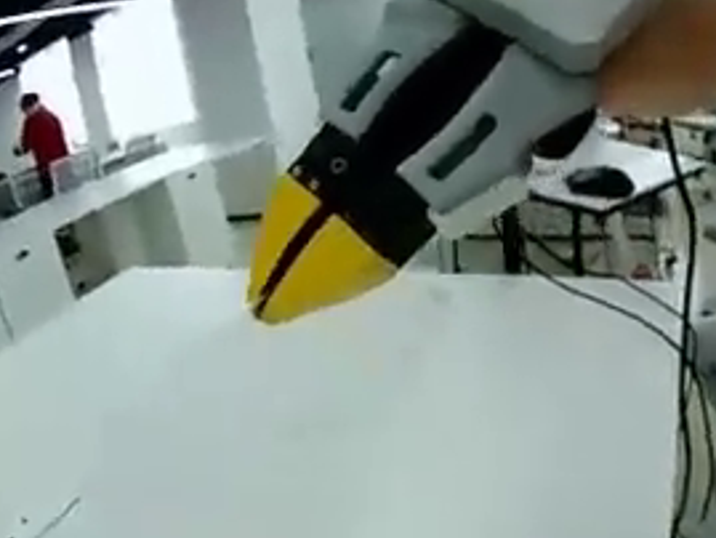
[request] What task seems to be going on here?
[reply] A gripper with yellow fingers is being held over a bare white surface, with no clear task under way yet.
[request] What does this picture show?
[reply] It shows a gripper with yellow fingertips above a white table in a bright room, with a person in red in the background.
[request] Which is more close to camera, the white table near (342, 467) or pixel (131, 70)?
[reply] white table near (342, 467)
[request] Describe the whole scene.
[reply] A grey and black gripper with closed yellow fingers reaches over an empty white tabletop in a bright indoor room. Behind it on the right are another table with a dark object on it and some hanging black cables. On the left, a person in red stands in the background near bright windows and a long white counter.
